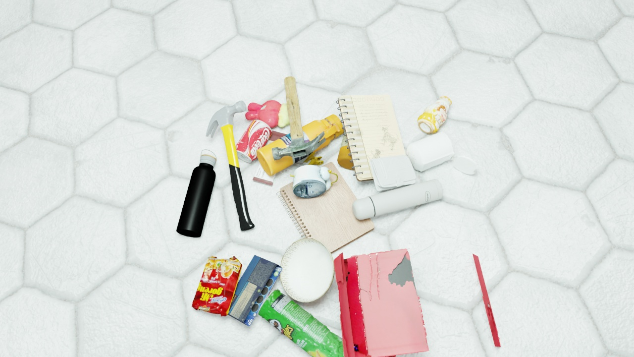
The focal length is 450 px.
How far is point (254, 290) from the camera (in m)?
1.033
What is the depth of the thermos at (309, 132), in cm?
118.1
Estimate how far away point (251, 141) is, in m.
1.175
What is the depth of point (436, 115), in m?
1.190
